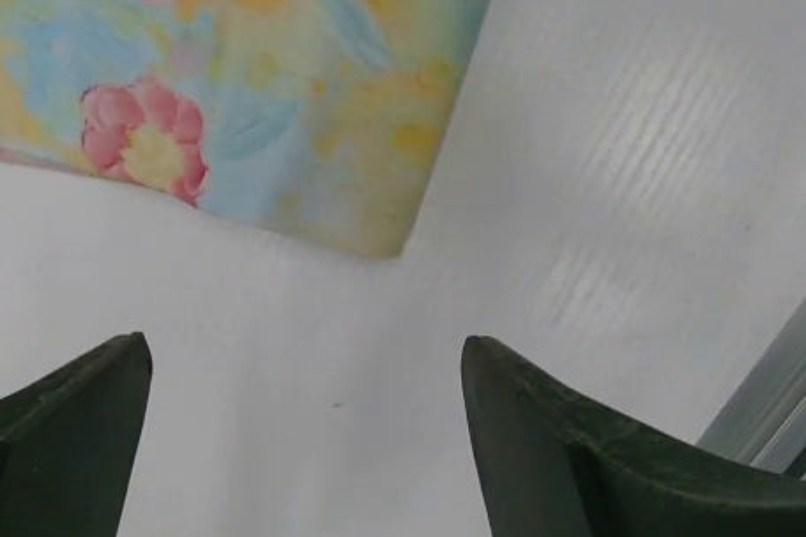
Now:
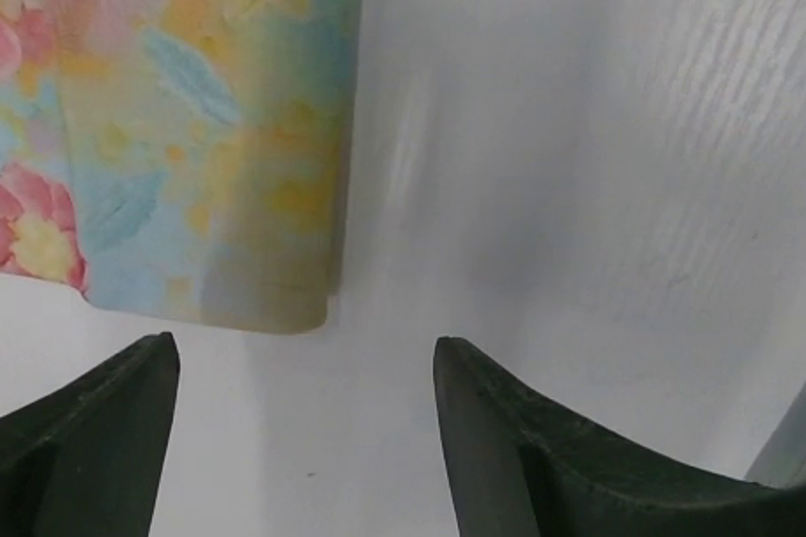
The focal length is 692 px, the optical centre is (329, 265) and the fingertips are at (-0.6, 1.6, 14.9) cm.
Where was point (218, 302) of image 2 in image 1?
[320, 220]
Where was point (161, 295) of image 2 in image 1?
[270, 208]
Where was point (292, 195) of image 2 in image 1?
[413, 136]
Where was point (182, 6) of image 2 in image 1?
out of view
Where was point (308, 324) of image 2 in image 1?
[392, 251]
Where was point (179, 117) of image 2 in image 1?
[331, 56]
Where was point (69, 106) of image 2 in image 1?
[233, 32]
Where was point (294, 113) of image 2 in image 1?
[434, 68]
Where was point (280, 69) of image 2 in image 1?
[432, 31]
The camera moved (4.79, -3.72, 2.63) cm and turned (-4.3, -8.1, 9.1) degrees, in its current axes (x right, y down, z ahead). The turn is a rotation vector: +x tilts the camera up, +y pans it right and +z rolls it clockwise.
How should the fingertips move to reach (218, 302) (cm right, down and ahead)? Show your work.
In image 1: (320, 220)
Lens distortion: small
Corrected for the turn = (320, 220) rotated by (4.3, 8.1, -9.1) degrees = (407, 161)
Shift in x = 407 − 218 = 189 px
Pixels from centre = 407 − 329 = 78 px
Depth = (focal length × move right − pixels from centre × move ahead) ÷ shift = (692 × 4.79 − 78 × 2.63) ÷ 189 = (3314.68 − 205.14) ÷ 189 = 3109.54 ÷ 189 = 16.5 cm
Right of the camera = (x − centre x) × depth ÷ focal length = (218 − 329) × 16.5 ÷ 692 = -2.6 cm
Down from the camera = (y − centre y) × depth ÷ focal length = (302 − 265) × 16.5 ÷ 692 = 0.9 cm
Offset = (right, down, depth) − fingertips = (-2.6, 0.9, 16.5) − (-0.6, 1.6, 14.9) = (-2.0, -0.7, 1.6) cm
If I closed now, would that point be between the fingertips? maybe
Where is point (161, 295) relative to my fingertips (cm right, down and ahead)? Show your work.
In image 1: (270, 208)
Lens distortion: small
Corrected for the turn = (270, 208) rotated by (4.3, 8.1, -9.1) degrees = (355, 158)
Shift in x = 355 − 161 = 194 px
Pixels from centre = 355 − 329 = 26 px
Depth = (focal length × move right − pixels from centre × move ahead) ÷ shift = (692 × 4.79 − 26 × 2.63) ÷ 194 = (3314.68 − 68.38) ÷ 194 = 3246.3 ÷ 194 = 16.7 cm
Right of the camera = (x − centre x) × depth ÷ focal length = (161 − 329) × 16.7 ÷ 692 = -4.1 cm
Down from the camera = (y − centre y) × depth ÷ focal length = (295 − 265) × 16.7 ÷ 692 = 0.7 cm
Offset = (right, down, depth) − fingertips = (-4.1, 0.7, 16.7) − (-0.6, 1.6, 14.9) = (-3.5, -0.9, 1.8) cm
If I closed now, would that point be between the fingertips? no
